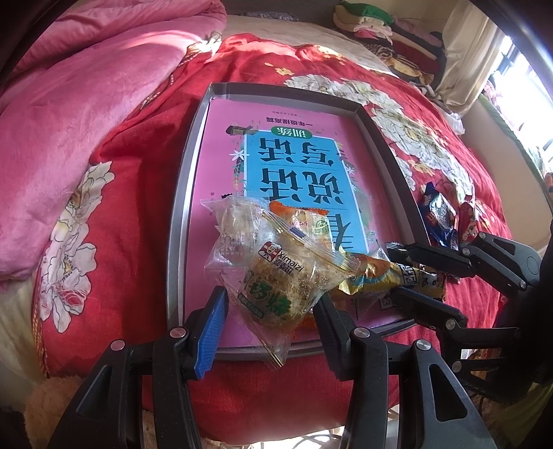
nearest to cam (the point at (121,255)|the point at (329,86))	The point at (121,255)
real distance the point at (372,194) to the point at (266,399)	22.3 cm
the point at (341,343) distance to camera	7.1 cm
